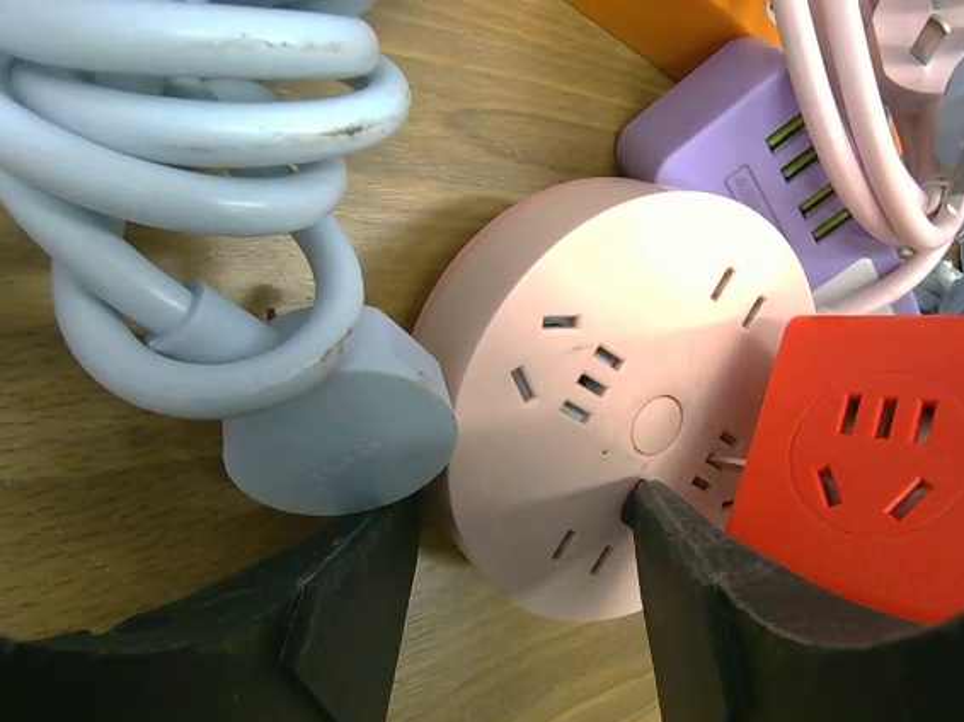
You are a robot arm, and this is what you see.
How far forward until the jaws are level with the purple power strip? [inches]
2.7
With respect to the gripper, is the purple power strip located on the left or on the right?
right
